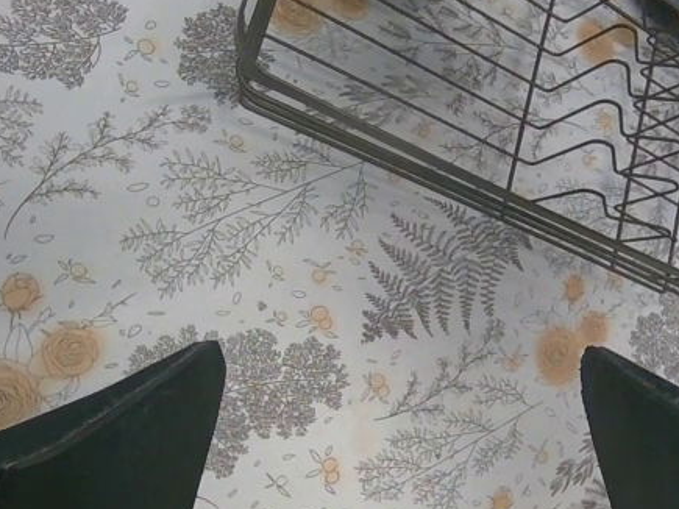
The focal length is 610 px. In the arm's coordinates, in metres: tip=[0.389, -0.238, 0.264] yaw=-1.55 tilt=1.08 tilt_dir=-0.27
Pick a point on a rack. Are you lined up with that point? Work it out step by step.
Rack: at (537, 92)
Going straight down, the gripper lands at: (210, 361)
Offset right in the image ~ 0.238 m
Offset up in the image ~ 0.211 m
Image right, in the arm's axes = (cos(yaw), sin(yaw)) = (cos(-1.55), sin(-1.55)) = (0.021, -1.000)
Image up, in the arm's axes = (-sin(yaw), cos(yaw)) = (1.000, 0.021)
Move = offset right * image right + offset up * image up = 0.238 * (0.021, -1.000) + 0.211 * (1.000, 0.021) = (0.216, -0.234) m
Goal = tip + move = (0.389, -0.238) + (0.216, -0.234) = (0.605, -0.472) m
Length of the move = sqrt(0.216**2 + (-0.234)**2) = 0.318 m
Lined up (within 0.02 m)? 0.318 >= 0.02, so no
